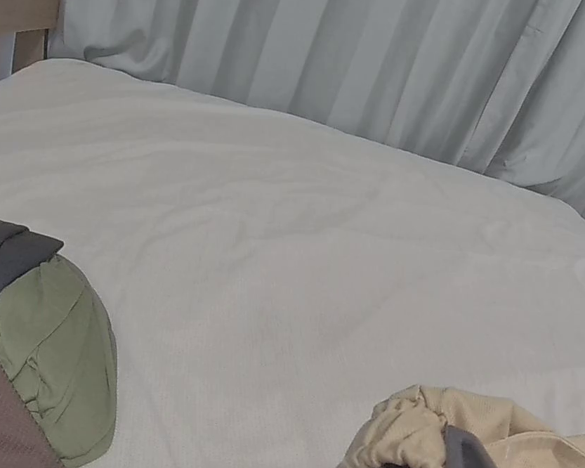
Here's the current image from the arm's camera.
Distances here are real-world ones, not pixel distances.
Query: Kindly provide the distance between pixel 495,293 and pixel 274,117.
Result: 776 mm.
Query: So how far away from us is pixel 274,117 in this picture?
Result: 1027 mm.
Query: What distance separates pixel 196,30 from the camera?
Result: 1000 mm.
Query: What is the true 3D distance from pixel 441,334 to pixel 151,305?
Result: 292 mm.
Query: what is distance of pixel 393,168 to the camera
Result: 921 mm.
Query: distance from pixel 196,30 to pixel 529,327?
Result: 1096 mm.
